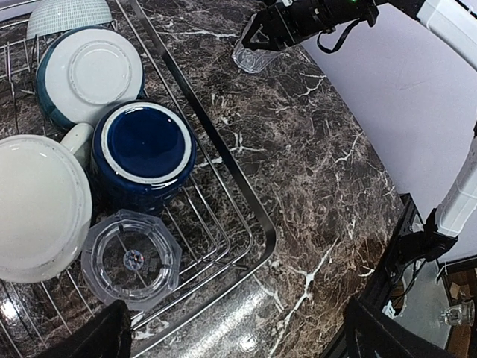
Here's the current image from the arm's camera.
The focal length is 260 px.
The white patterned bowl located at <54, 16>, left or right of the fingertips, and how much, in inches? Just about 7 in left.
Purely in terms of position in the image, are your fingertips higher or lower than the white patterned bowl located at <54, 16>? The fingertips are lower in the image.
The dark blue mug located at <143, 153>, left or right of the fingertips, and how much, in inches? Just about 3 in left.
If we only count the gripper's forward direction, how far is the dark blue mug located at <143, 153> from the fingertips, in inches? About 4 in, forward only.
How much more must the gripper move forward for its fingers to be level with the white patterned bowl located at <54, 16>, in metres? Approx. 0.17 m.
